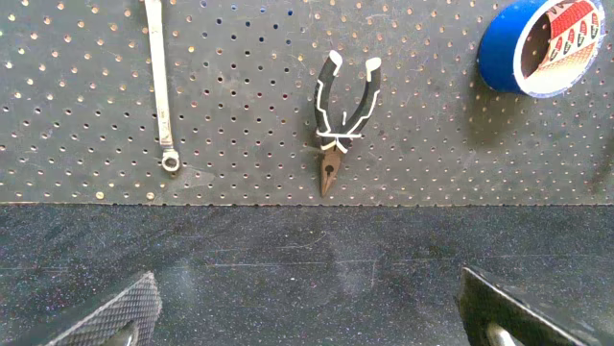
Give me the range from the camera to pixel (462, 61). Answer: Maybe 33.0 centimetres.
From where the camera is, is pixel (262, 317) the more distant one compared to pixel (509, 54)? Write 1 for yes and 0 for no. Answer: 0
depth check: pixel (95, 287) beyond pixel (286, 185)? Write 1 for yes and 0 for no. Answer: 0
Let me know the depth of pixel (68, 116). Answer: About 30.0 centimetres from the camera.
